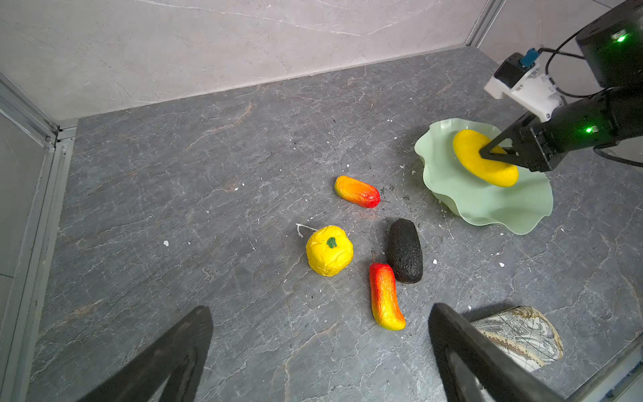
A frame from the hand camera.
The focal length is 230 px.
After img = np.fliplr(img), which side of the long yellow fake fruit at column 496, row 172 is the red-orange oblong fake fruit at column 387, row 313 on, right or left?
Right

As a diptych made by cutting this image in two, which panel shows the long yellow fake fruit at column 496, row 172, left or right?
Right

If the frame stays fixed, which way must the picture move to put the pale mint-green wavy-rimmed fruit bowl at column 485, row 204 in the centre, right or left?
Left

